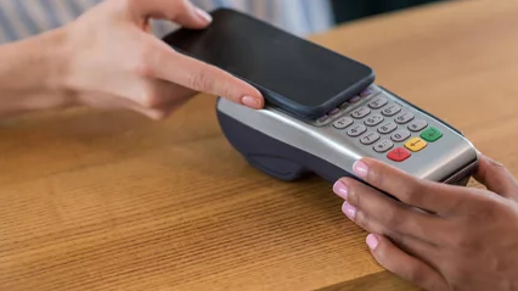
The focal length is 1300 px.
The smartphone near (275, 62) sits thirty-three inches from the camera.
